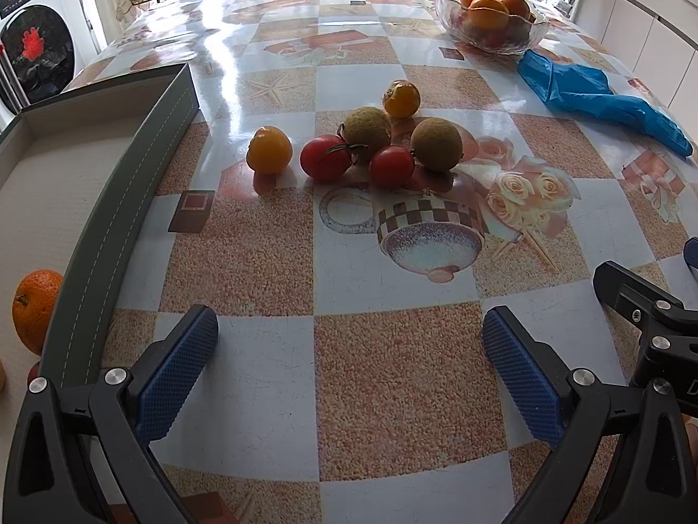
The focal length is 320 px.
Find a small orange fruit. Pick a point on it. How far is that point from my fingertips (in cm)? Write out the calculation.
Where the fingertips would meet: pixel (349, 300), depth ≈ 13.1 cm
Small orange fruit: pixel (402, 98), depth ≈ 17.3 cm
Forward = object depth - fingertip depth = 17.3 - 13.1 = 4.2 cm
Right of the fingertips ≈ 3.1 cm
Down from the fingertips ≈ -10.2 cm
Distance = √(forward² + right² + down²) = √(4.2² + 3.1² + (-10.2)²) = 11.5 cm
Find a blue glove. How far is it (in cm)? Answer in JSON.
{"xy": [564, 86], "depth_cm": 20.2}
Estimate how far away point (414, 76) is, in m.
0.220
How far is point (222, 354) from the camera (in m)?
0.104
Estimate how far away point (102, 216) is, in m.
0.103
